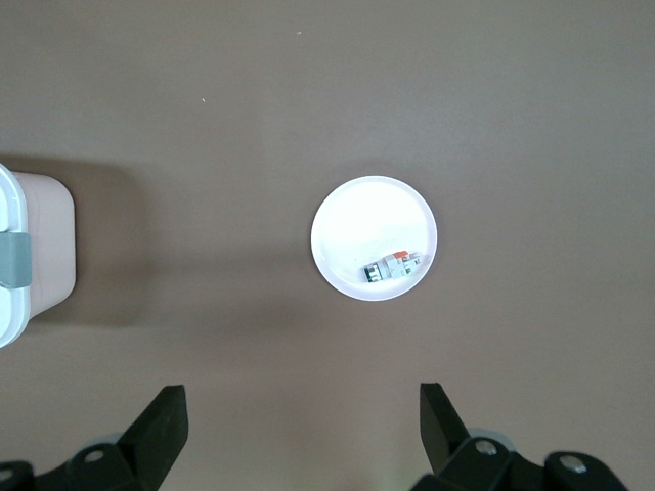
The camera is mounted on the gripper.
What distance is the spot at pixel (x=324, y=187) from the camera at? approx. 59.1 cm
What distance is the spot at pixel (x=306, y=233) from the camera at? approx. 60.1 cm
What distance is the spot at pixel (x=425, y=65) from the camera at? approx. 56.4 cm
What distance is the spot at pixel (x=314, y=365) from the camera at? approx. 62.9 cm
